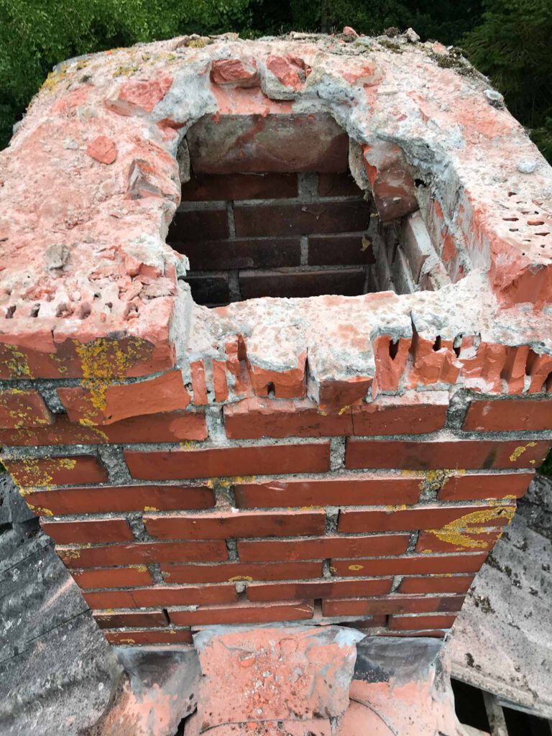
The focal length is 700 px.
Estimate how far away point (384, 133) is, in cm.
100.7
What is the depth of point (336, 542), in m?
0.93
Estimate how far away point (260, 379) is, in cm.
74.3
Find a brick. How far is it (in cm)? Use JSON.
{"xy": [228, 461], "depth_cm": 81.9}
